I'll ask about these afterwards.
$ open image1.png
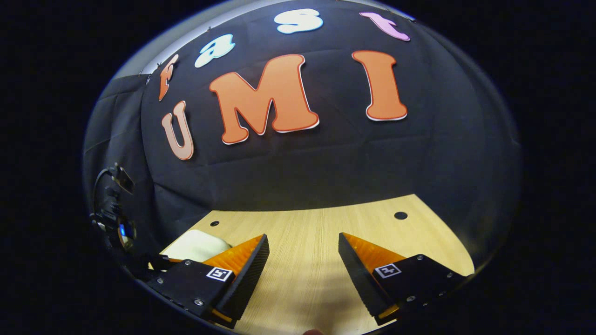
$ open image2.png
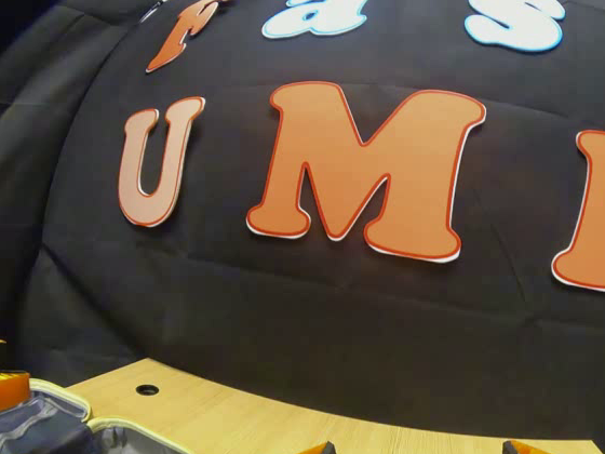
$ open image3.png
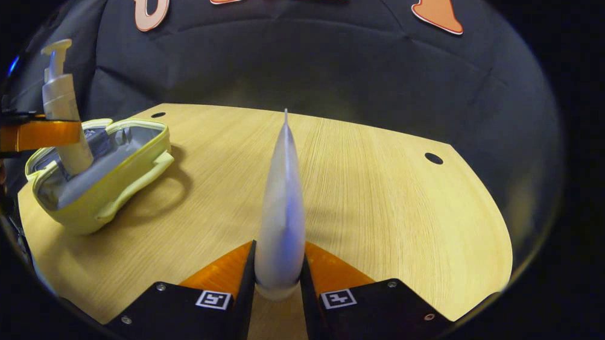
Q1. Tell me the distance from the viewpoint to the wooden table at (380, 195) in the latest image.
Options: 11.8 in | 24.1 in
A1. 11.8 in

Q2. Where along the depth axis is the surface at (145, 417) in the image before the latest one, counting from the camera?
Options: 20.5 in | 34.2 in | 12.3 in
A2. 20.5 in

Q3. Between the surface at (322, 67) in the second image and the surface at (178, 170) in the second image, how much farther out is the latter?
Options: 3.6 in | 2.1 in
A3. 3.6 in

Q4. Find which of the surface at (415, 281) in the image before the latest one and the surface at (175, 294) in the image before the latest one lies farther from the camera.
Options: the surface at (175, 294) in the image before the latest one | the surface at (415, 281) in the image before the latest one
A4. the surface at (175, 294) in the image before the latest one

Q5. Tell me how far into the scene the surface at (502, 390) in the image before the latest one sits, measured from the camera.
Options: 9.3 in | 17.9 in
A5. 17.9 in

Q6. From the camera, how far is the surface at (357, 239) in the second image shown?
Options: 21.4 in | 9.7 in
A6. 21.4 in

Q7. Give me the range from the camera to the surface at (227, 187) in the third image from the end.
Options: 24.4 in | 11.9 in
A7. 24.4 in

